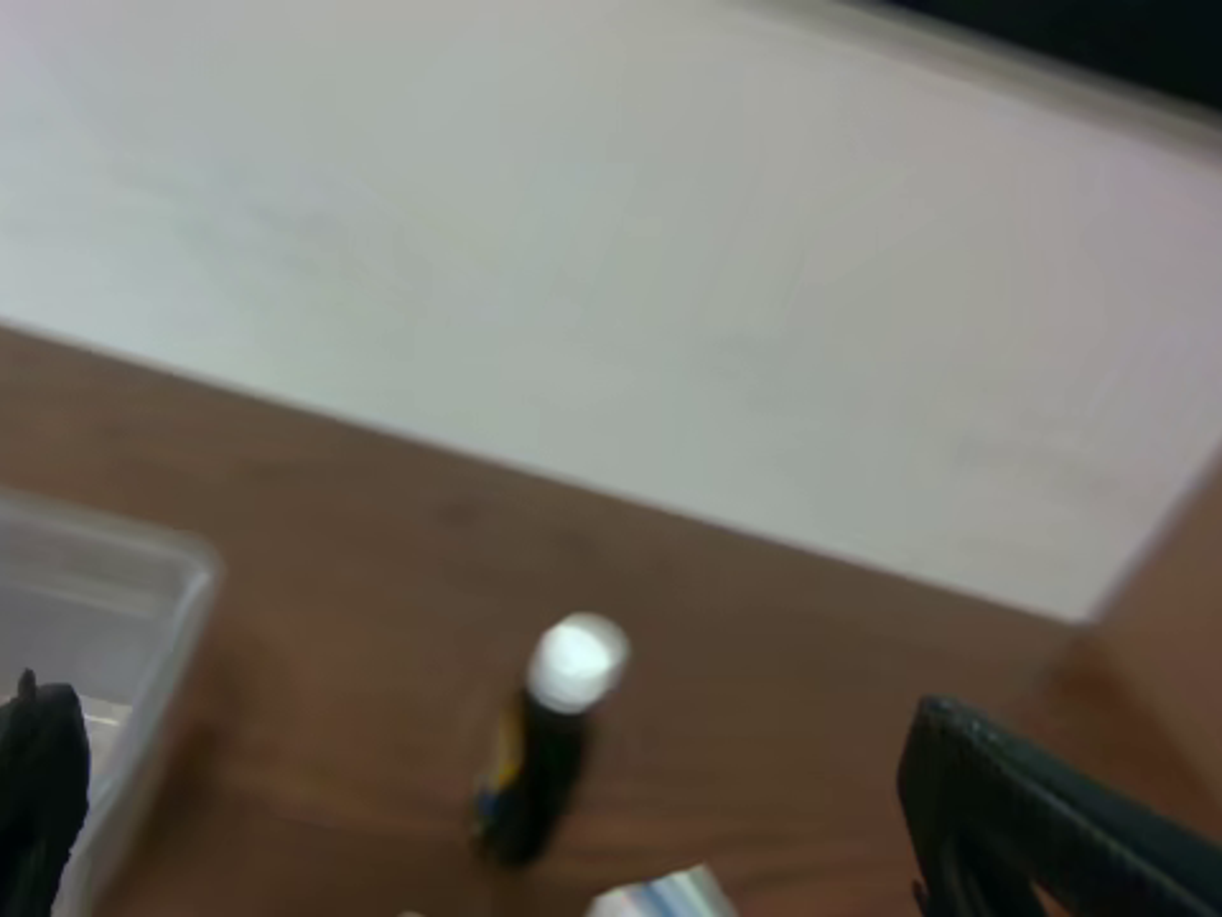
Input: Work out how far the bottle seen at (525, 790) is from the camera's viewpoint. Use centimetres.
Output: 33.9 centimetres
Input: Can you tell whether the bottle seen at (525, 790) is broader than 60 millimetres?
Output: no
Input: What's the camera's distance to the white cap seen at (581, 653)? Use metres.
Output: 0.321 metres
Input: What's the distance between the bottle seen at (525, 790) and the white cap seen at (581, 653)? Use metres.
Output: 0.067 metres
